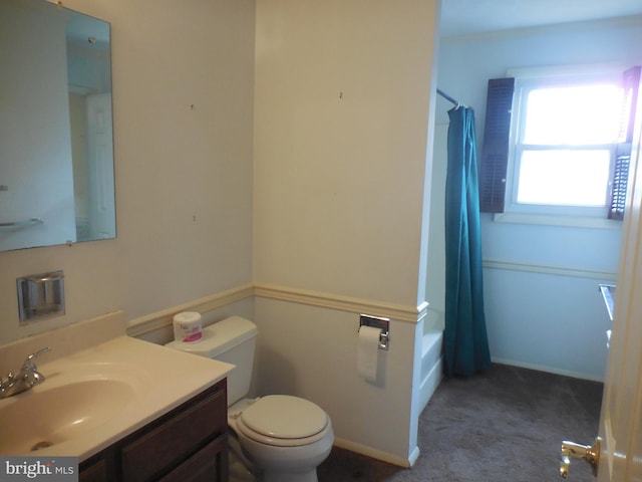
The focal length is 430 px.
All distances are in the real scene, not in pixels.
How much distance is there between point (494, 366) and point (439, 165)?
5.40 ft

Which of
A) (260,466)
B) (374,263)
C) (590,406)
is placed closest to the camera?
(260,466)

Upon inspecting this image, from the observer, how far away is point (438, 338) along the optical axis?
301cm

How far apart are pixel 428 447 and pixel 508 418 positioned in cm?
65

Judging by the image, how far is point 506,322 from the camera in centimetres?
337

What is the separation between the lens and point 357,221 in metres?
2.14

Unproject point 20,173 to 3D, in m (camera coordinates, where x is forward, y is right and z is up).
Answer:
(1.29, -0.91, 0.21)

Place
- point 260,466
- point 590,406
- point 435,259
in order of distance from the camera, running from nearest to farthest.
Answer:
point 260,466, point 590,406, point 435,259

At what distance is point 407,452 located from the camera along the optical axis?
2143 millimetres

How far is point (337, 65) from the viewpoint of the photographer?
2096mm

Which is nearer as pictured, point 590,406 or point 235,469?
point 235,469

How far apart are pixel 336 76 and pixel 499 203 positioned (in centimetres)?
182

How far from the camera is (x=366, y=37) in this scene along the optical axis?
2.02 meters

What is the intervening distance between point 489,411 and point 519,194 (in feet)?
5.37

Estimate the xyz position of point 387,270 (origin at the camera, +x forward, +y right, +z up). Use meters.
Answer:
(2.10, 0.33, -0.15)

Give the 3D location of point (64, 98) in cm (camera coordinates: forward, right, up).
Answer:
(139, -84, 46)

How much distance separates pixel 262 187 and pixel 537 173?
2186mm

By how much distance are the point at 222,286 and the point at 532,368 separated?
100 inches

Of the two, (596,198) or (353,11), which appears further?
(596,198)

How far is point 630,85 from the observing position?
2.77m

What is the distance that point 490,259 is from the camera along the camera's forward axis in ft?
11.1

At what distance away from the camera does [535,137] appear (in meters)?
3.24
